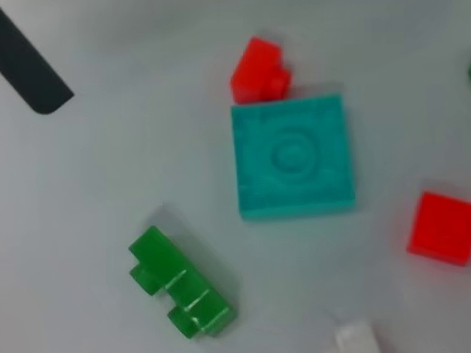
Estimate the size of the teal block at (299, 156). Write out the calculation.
Physical span ≈ 3.2 cm
Edge pixels: (236, 163), (351, 151)
Apparent span = √((351 - 236)² + (163 - 151)²) = 116 px
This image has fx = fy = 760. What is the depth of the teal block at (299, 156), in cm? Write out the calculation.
Distance = focal length · physical span / apparent span = 760 · 3.2 / 116 = 21.0 cm
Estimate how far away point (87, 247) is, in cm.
21.7
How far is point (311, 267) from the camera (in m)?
0.210
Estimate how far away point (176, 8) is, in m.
0.237
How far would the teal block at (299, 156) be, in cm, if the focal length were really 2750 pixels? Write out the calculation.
Distance = focal length · physical span / apparent span = 2750 · 3.2 / 116 = 75.9 cm
